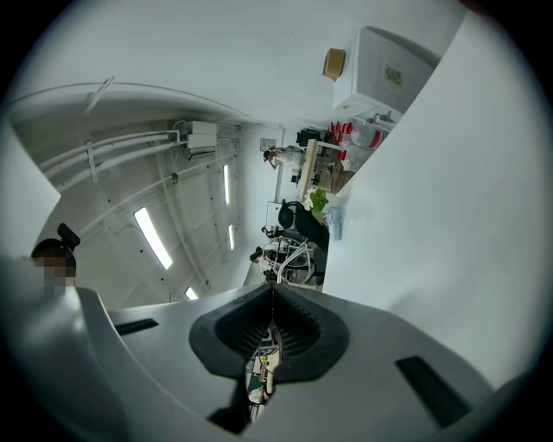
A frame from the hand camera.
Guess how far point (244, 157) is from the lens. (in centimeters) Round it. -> 452
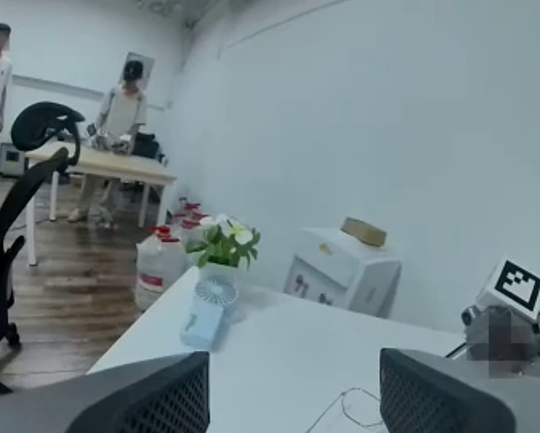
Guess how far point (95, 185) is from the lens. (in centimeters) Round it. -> 245
